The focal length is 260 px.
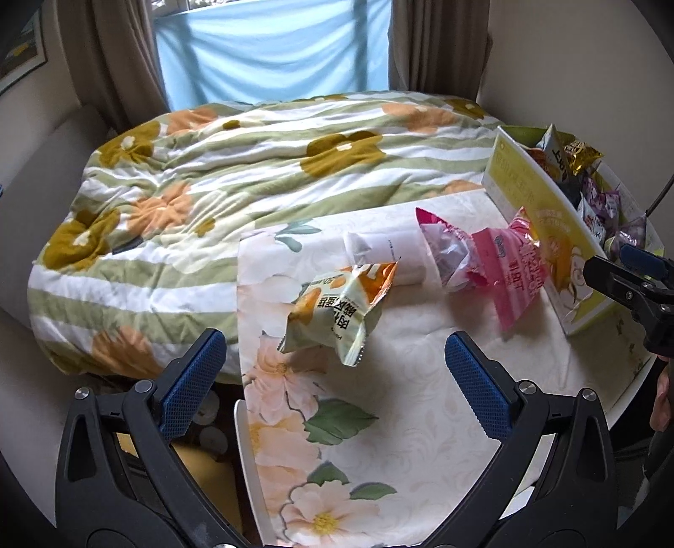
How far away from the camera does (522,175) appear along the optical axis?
0.907 feet

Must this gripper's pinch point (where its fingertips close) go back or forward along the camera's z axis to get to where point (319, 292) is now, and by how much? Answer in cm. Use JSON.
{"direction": "forward", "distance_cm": 9.3}

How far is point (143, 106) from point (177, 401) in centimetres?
142.0

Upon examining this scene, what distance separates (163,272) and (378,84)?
1413 mm

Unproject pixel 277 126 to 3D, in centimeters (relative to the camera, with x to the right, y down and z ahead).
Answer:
(-21.2, -47.1, 82.1)

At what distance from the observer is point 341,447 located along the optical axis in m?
0.196

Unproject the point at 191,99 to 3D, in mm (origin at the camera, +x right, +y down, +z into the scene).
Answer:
(-793, -869, 1050)

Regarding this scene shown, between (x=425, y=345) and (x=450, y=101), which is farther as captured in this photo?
(x=450, y=101)

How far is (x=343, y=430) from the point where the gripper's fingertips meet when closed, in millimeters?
148

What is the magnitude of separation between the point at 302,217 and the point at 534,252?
497 mm

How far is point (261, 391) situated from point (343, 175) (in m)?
0.577

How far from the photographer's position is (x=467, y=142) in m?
0.802

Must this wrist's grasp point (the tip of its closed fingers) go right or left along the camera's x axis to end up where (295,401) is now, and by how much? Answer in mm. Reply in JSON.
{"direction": "left", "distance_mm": 40}

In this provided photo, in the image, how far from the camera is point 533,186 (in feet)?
0.848

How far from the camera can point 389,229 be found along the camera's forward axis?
348 mm

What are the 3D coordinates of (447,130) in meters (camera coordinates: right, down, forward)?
(0.418, -0.482, 0.830)

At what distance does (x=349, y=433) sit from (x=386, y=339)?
104mm

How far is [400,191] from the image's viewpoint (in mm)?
638

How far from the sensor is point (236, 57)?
95.6cm

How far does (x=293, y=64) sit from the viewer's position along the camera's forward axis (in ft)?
3.515

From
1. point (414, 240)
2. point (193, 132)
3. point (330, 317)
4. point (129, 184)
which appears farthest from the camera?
point (193, 132)

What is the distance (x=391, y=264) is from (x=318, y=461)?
20.1 centimetres

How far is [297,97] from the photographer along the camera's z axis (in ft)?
3.997

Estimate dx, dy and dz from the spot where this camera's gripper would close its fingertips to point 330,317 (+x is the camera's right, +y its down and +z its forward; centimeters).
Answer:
(-0.4, 1.0, 6.4)

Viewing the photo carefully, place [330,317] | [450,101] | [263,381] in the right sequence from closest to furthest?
[330,317]
[263,381]
[450,101]

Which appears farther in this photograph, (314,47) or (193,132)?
(314,47)

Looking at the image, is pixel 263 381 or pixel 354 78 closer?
pixel 263 381
